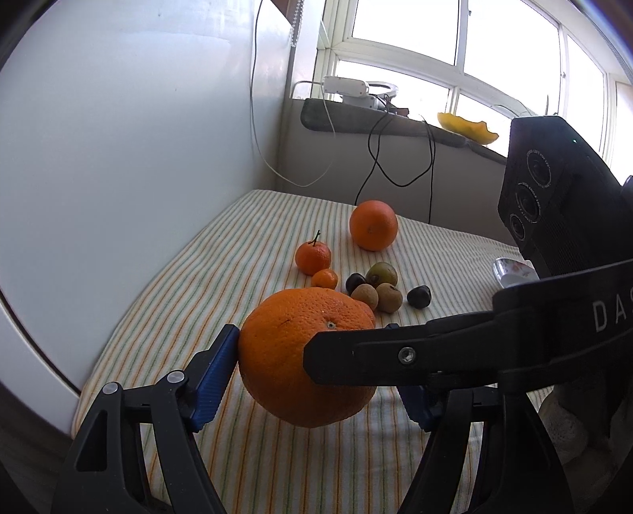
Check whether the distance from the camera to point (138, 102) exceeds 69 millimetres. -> Yep.
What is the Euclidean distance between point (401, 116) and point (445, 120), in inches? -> ~6.8 inches.
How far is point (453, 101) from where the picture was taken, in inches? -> ~39.4 inches.
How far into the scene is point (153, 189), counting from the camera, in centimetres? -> ~18.8 centimetres.
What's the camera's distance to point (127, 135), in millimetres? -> ~133 millimetres.
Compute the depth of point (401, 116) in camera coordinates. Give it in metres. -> ~0.499 metres.
